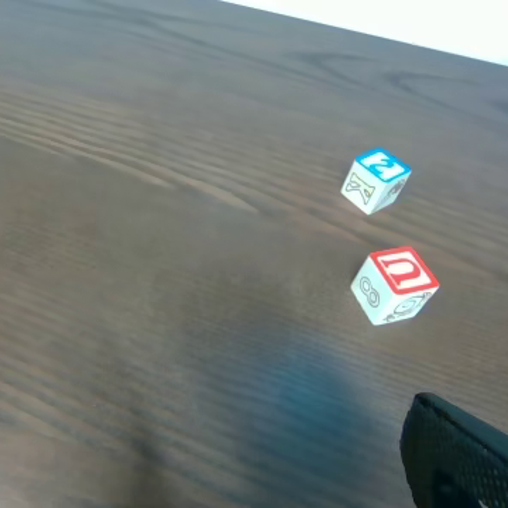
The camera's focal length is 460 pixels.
The lateral correction needed for the cube at 394,282 is to the right.
The forward offset of the block at 378,171 from the gripper's fingertips along the gripper's pointing direction is 232mm.
The approach depth from the fingertips to the cube at 394,282 is about 143mm.
